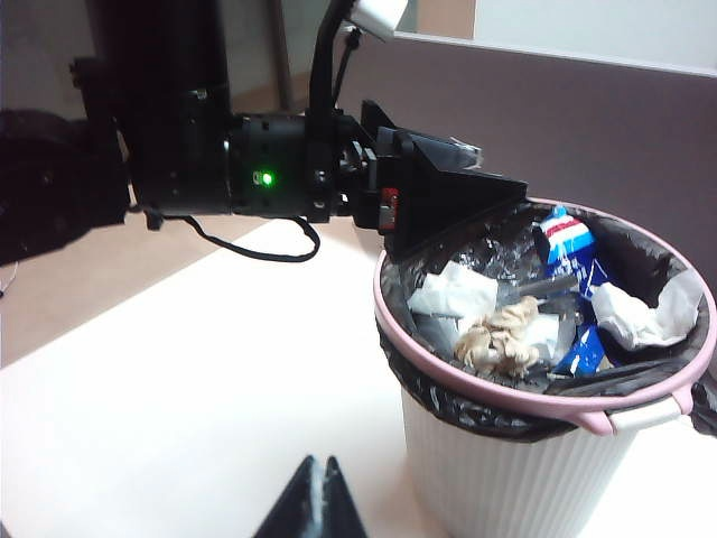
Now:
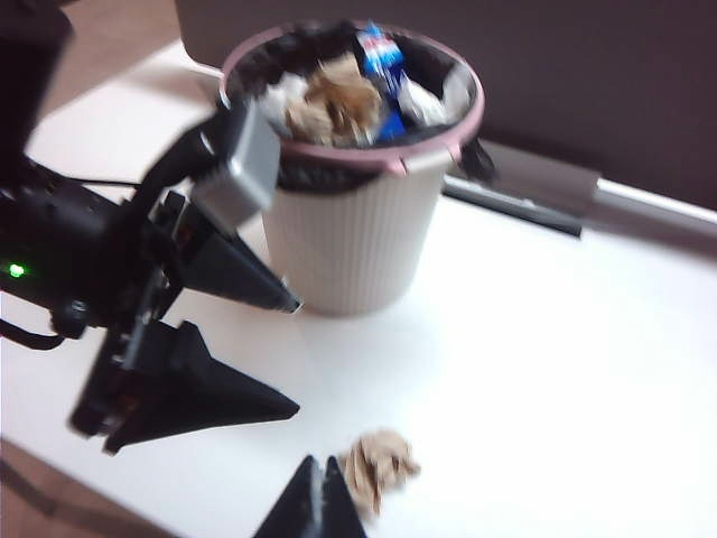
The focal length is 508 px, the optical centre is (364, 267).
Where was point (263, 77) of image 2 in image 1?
[423, 262]
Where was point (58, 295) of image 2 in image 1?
moved
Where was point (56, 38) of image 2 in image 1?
moved
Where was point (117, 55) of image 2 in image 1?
hidden
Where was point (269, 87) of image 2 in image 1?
[428, 276]
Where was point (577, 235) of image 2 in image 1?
out of view
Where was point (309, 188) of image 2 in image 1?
[473, 429]
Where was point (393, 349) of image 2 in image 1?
out of view
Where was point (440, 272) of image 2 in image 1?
[629, 504]
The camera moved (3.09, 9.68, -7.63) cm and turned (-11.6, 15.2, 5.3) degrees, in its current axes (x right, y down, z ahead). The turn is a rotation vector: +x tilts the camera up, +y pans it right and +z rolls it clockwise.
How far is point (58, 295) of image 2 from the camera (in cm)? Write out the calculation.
Same point in image 1: it moved, so can't triangulate
Depth by eye ≈ 22.0 cm
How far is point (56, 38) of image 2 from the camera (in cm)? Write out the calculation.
Same point in image 1: it moved, so can't triangulate
Depth by eye ≈ 18.7 cm
